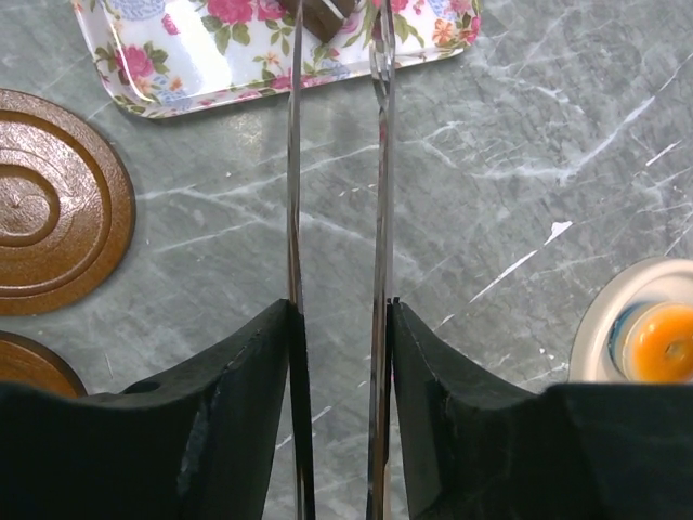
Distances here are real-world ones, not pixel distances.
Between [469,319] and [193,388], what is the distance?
248mm

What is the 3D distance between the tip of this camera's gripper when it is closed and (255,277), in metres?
0.12

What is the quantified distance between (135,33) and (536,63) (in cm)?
24.6

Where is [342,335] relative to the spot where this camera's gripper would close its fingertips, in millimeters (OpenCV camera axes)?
(-2, 31, 123)

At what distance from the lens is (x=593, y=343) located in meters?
0.31

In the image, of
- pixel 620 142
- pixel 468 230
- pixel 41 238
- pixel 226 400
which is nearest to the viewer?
pixel 226 400

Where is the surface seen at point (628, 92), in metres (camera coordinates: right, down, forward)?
(0.201, -0.121, 0.308)

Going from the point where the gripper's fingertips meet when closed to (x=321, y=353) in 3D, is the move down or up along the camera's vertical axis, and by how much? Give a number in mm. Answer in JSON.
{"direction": "down", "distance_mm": 42}

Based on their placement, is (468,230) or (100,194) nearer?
(100,194)

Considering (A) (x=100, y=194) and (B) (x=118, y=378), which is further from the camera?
(B) (x=118, y=378)

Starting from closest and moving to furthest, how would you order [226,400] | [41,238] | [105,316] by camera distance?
[226,400]
[41,238]
[105,316]

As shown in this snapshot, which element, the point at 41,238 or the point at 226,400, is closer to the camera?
the point at 226,400

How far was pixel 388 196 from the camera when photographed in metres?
0.27

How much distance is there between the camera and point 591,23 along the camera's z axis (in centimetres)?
29.3

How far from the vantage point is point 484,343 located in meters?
0.30

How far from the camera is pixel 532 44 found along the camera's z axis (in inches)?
11.13

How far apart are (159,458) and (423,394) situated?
0.04 meters

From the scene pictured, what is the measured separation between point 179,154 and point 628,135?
0.31 m

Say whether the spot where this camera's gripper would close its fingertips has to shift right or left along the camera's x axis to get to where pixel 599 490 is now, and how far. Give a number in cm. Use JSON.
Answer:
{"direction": "right", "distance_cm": 2.2}

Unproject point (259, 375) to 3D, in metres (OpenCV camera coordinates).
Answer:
(-0.023, 0.028, 0.103)

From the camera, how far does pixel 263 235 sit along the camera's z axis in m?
0.25

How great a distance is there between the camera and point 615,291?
0.32 meters

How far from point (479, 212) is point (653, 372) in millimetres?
173

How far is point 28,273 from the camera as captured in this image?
0.21 meters

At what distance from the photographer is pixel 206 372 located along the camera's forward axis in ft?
0.28

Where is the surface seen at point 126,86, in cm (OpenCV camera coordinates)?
(-11.7, -8.8, 21.7)

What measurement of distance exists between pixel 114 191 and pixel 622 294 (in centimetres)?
34.0
